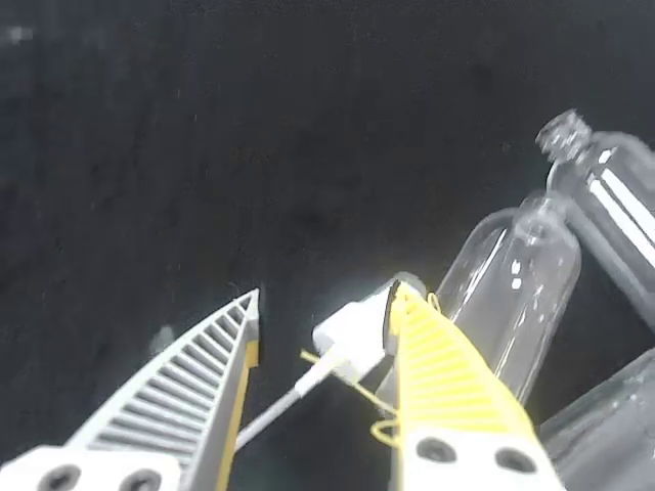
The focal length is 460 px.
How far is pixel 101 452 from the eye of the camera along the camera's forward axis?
7.2 cm

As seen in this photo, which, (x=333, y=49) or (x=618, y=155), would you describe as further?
(x=333, y=49)

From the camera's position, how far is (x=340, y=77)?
0.241 m

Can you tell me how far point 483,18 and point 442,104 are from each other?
0.272ft

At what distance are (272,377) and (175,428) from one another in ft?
0.290

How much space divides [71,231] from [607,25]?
335mm

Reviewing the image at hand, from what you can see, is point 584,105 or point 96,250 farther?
point 584,105

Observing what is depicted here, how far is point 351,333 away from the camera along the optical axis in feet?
0.562

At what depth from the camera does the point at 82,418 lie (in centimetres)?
15.5

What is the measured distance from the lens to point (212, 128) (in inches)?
8.64

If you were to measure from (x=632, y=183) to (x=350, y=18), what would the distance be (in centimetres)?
16.7

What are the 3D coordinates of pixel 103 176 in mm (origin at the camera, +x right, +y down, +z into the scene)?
(-90, -27, 200)

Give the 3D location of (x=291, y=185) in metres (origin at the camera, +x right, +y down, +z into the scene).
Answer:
(-0.011, -0.024, 0.209)

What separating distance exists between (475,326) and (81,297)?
145 millimetres

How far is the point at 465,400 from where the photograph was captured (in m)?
0.092

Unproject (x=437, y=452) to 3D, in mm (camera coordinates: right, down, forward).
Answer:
(21, 36, 79)

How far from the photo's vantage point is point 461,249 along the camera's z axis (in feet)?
0.674

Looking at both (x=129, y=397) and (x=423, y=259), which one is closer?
(x=129, y=397)

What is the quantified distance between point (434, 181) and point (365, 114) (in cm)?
4.9

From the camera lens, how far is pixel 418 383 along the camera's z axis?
0.321ft

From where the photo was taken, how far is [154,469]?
0.069 m

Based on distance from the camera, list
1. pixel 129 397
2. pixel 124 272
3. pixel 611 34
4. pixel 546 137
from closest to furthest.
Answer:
pixel 129 397
pixel 124 272
pixel 546 137
pixel 611 34

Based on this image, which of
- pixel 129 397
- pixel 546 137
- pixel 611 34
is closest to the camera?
pixel 129 397
